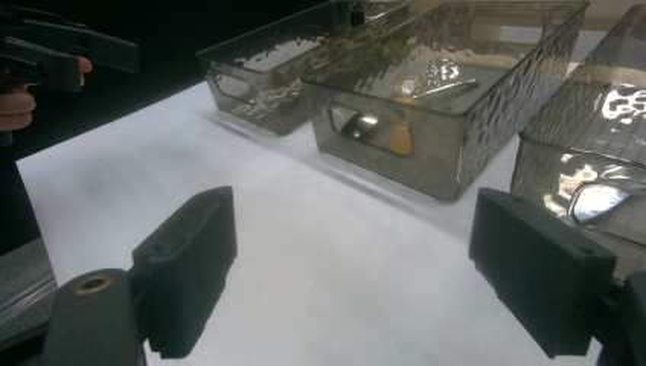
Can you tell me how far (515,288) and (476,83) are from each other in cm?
36.3

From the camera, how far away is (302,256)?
23.8cm

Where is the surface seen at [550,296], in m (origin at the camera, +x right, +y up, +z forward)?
(0.048, -0.024, 0.069)

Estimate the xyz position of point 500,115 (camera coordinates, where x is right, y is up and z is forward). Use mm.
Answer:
(137, 52, 253)

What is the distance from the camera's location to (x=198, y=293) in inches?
2.83

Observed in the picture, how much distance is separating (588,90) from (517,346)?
233mm

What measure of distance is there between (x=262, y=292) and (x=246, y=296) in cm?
1.1

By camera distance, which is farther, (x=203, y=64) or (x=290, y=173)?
(x=203, y=64)

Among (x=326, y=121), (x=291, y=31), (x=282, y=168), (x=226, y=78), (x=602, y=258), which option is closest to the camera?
(x=602, y=258)

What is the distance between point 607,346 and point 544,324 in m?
0.011

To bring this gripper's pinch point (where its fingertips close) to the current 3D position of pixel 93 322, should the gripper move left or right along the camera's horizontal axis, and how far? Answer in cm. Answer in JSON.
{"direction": "left", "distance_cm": 4.4}

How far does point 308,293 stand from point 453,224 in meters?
0.113

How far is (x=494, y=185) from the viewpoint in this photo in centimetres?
26.0

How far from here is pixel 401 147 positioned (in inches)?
11.90

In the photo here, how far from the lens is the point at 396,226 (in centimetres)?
24.5

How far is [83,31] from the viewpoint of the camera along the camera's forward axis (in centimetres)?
27.7

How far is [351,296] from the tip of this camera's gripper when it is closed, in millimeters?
115

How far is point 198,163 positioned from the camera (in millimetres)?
361

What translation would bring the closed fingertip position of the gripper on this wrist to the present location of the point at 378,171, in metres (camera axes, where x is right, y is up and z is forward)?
(0.040, 0.017, 0.175)

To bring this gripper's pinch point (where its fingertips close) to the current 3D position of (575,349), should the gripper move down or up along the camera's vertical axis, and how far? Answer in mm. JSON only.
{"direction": "down", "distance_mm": 28}

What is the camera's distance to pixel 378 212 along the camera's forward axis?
0.259 metres

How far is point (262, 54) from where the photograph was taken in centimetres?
48.4

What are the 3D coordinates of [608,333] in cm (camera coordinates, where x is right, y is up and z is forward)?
(5.3, -2.8, 6.1)

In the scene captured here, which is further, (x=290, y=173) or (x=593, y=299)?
(x=290, y=173)

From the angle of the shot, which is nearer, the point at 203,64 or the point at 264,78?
the point at 264,78

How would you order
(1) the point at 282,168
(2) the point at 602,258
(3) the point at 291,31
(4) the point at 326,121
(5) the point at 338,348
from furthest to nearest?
1. (3) the point at 291,31
2. (1) the point at 282,168
3. (4) the point at 326,121
4. (5) the point at 338,348
5. (2) the point at 602,258

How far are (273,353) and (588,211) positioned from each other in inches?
7.39
